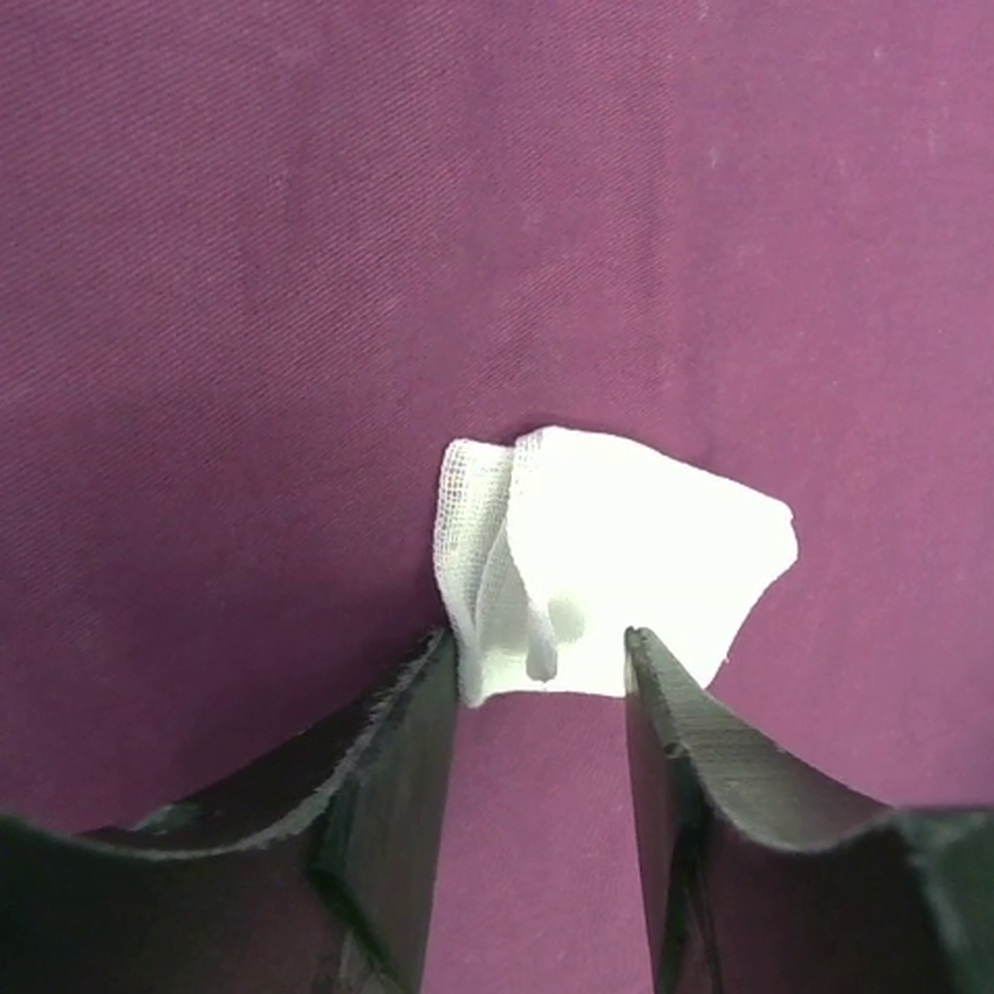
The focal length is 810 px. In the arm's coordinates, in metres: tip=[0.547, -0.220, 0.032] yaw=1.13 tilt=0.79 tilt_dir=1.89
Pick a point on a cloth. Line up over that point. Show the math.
Cloth: at (576, 537)
Going straight down, the gripper lands at: (518, 620)
Gap right in the image ≈ 0.013 m
Gap up in the image ≈ 0.014 m
Image right, in the arm's axes = (cos(yaw), sin(yaw)) = (cos(1.13), sin(1.13)) = (0.427, 0.904)
Image up, in the arm's axes = (-sin(yaw), cos(yaw)) = (-0.904, 0.427)
Move = gap right × image right + gap up × image up = 0.013 × (0.427, 0.904) + 0.014 × (-0.904, 0.427) = (-0.007, 0.018) m
Target = tip + move = (0.547, -0.220) + (-0.007, 0.018) = (0.540, -0.202) m
Length of the move = √((-0.007)² + 0.018²) = 0.019 m
Lined up before moving (within 0.02 m)? 0.019 < 0.02, so yes
